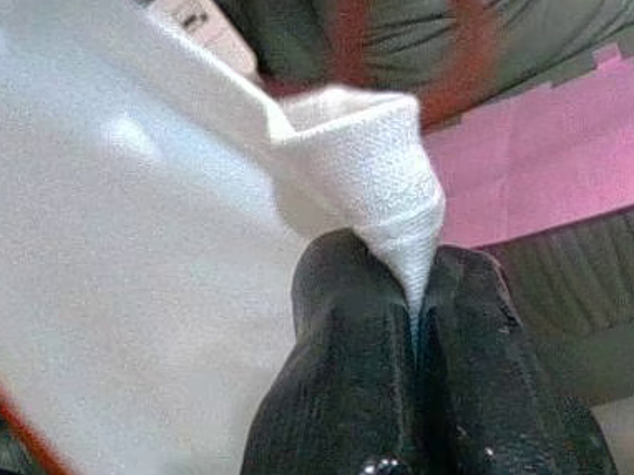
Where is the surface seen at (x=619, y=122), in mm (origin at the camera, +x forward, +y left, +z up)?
(788, -363, 139)

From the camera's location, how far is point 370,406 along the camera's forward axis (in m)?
0.061

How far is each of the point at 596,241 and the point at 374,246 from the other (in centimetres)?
70.9

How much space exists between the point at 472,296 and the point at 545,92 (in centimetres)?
96.5

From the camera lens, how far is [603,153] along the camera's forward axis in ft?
2.504

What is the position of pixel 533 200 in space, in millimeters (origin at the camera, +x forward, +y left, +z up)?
(766, -250, 43)

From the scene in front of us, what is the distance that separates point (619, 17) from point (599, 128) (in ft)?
1.051

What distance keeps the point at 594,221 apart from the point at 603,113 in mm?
192

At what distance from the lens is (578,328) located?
0.807 meters

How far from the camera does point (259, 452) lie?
0.204 feet

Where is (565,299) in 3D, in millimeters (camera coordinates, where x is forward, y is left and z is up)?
(779, -292, -74)

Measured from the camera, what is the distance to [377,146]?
0.076 m

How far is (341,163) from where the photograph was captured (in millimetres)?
78

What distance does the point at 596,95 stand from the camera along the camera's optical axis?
863 millimetres

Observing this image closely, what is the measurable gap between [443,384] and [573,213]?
0.704 m

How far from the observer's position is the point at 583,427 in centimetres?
6.0

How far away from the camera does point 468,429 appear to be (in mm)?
60

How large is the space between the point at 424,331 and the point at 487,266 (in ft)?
0.041
